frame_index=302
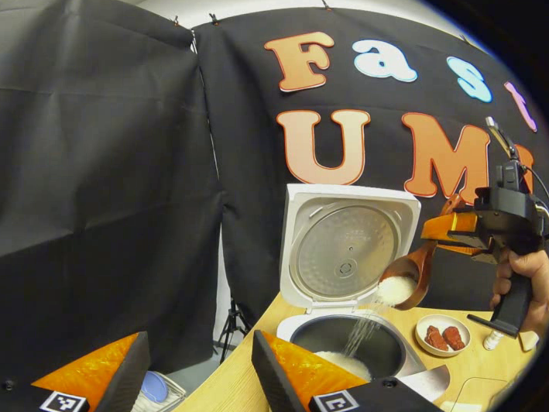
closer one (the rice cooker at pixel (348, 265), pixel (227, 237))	the rice cooker at pixel (348, 265)
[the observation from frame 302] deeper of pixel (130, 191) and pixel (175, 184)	pixel (175, 184)
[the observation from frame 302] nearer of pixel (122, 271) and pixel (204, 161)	pixel (122, 271)
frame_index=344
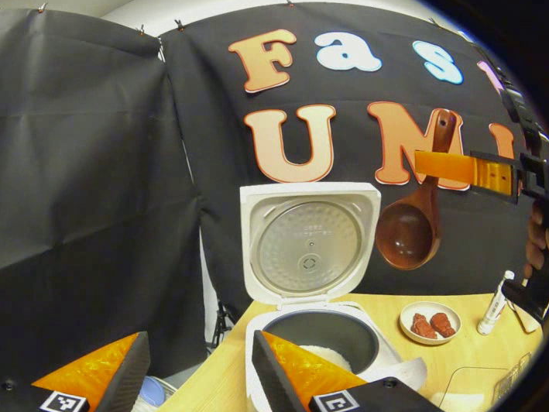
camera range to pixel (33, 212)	35.3 centimeters
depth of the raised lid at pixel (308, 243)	43.5 centimeters
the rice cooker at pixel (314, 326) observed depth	46.6 centimeters
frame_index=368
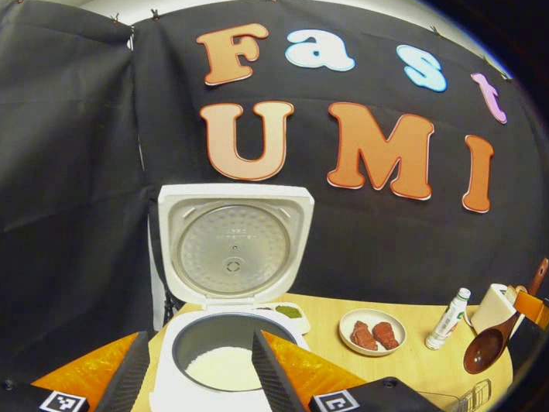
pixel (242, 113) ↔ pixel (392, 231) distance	67.7 centimeters
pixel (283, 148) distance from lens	81.6 centimeters
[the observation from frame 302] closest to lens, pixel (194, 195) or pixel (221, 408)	pixel (221, 408)
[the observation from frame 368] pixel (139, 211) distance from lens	94.5 centimeters
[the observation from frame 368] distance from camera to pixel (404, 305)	75.6 centimeters
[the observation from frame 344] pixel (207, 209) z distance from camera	108.0 centimeters
